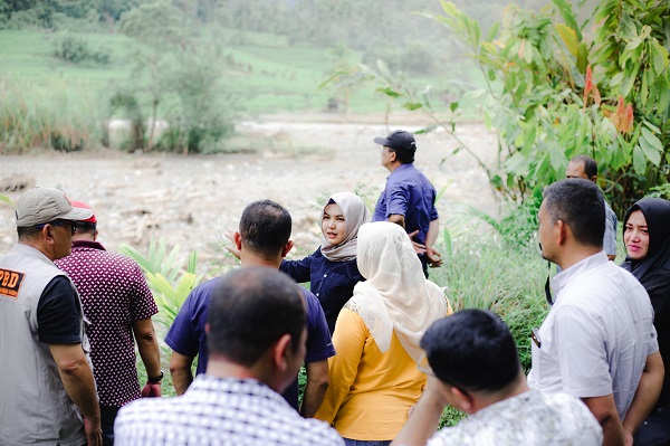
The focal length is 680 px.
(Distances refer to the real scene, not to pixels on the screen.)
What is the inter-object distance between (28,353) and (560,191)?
79.2 inches

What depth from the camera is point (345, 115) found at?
25.0 m

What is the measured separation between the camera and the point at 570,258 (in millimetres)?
2367

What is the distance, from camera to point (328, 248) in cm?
362

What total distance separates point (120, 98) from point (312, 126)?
25.5 feet

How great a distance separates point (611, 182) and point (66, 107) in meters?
10.5

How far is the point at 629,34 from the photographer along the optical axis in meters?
6.07

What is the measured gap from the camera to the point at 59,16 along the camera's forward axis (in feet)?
25.9

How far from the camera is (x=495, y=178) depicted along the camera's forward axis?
24.9ft

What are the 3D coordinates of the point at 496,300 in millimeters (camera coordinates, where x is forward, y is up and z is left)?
(5223, -594, -1244)

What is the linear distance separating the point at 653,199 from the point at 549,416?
2056mm

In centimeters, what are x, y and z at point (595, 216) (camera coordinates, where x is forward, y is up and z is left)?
(234, 2, -90)

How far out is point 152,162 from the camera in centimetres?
1372

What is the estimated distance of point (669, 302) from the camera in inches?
114

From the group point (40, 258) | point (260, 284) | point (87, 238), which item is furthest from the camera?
point (87, 238)

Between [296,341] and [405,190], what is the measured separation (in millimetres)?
3393

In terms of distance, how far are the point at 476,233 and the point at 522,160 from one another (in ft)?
5.50

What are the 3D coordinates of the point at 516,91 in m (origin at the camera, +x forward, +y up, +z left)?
(6.76, 1.31, -1.81)

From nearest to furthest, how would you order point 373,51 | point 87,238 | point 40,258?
point 40,258 < point 87,238 < point 373,51

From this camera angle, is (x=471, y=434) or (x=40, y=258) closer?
(x=471, y=434)

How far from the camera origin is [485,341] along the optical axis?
66.8 inches

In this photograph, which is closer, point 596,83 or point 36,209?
point 36,209
